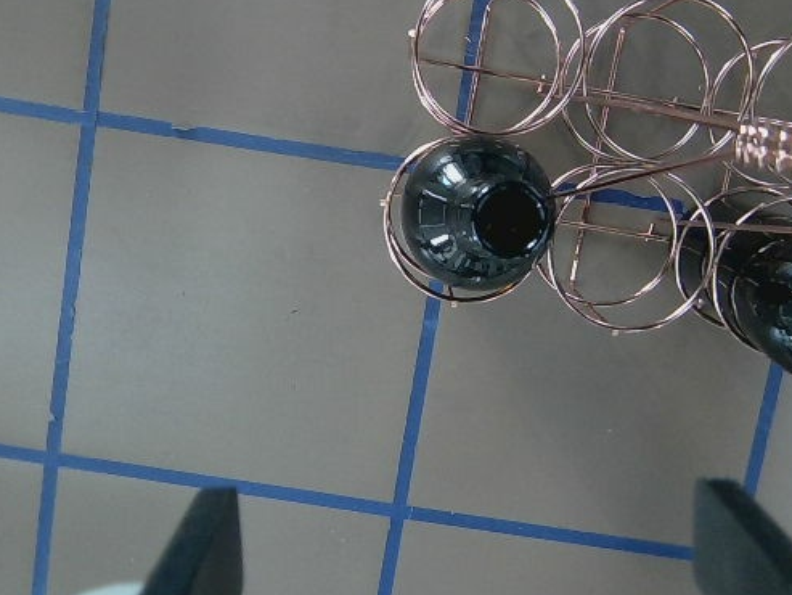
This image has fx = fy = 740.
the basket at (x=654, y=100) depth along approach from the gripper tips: 0.337 m.
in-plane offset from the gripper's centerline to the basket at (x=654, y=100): Right 0.149 m, up 0.108 m.
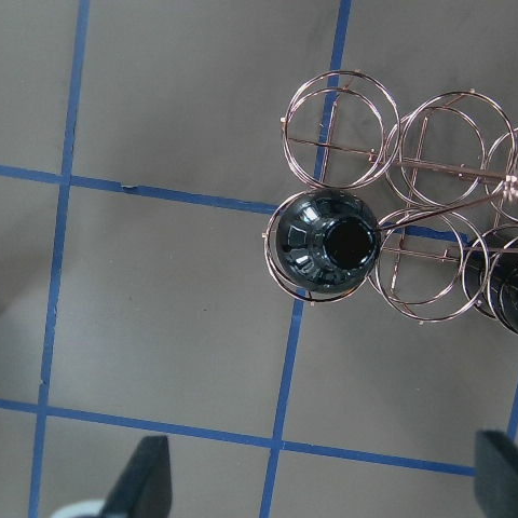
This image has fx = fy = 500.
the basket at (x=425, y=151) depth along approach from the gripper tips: 0.335 m.
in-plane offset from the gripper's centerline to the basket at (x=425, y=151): Right 0.126 m, up 0.132 m.
